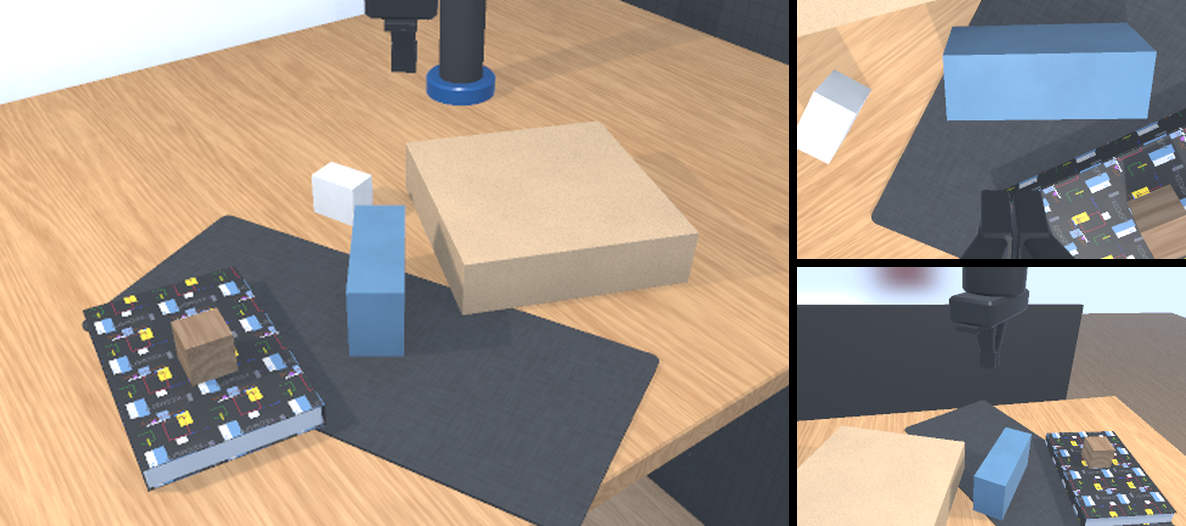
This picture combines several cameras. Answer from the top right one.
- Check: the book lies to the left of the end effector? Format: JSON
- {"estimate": false}
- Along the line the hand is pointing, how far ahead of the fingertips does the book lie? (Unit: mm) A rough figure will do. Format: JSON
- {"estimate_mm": 191}
